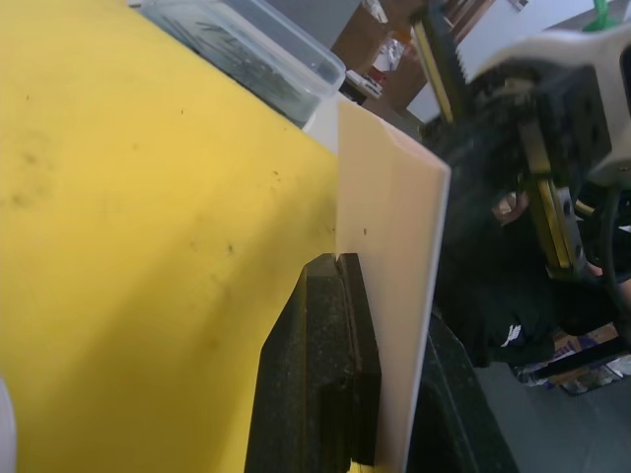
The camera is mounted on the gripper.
Question: The point at x=162, y=374 is how far from the camera?
(a) 30 inches
(b) 65 inches
(c) 13 inches
(d) 6 inches
Answer: d

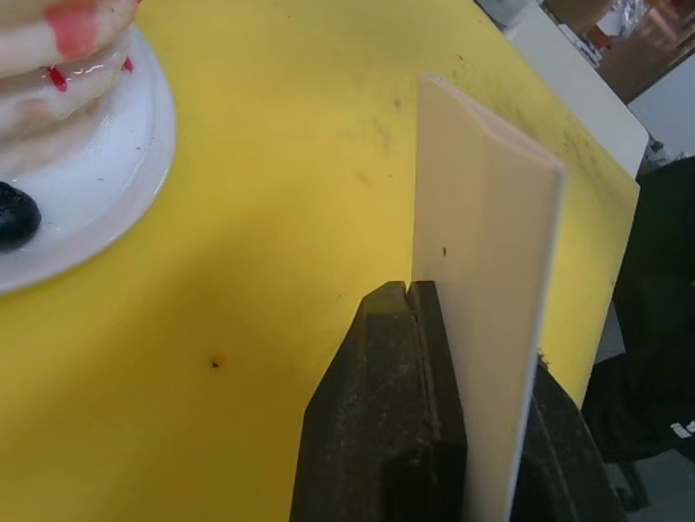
Question: The point at x=250, y=386 is how far from the camera?
(a) 2 inches
(b) 5 inches
Answer: b

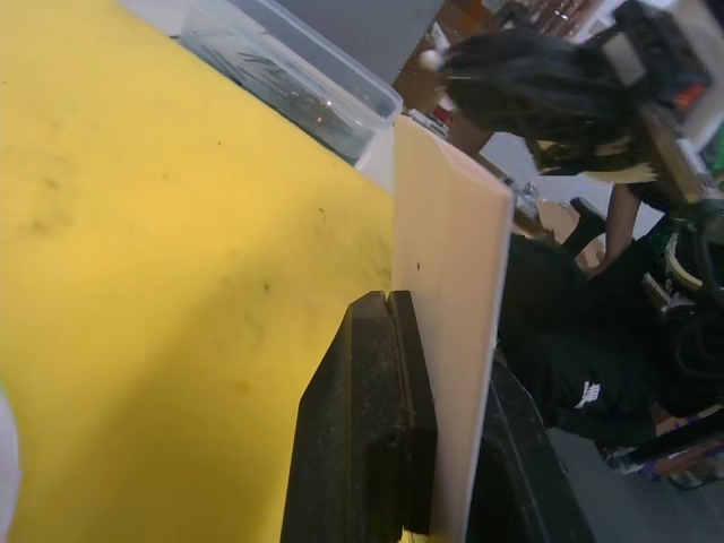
Question: The point at x=127, y=434 is how far from the camera?
(a) 6 inches
(b) 2 inches
(c) 4 inches
Answer: a

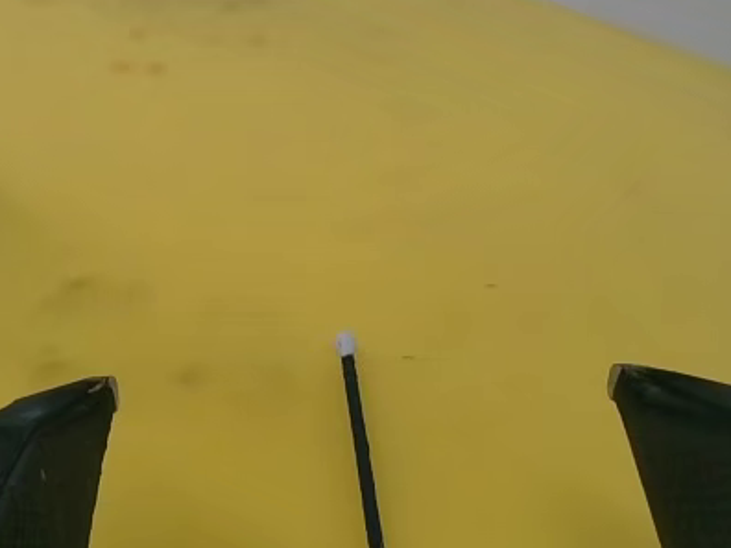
Question: The point at x=349, y=30 is how far from the camera?
(a) 11 inches
(b) 7 inches
Answer: a

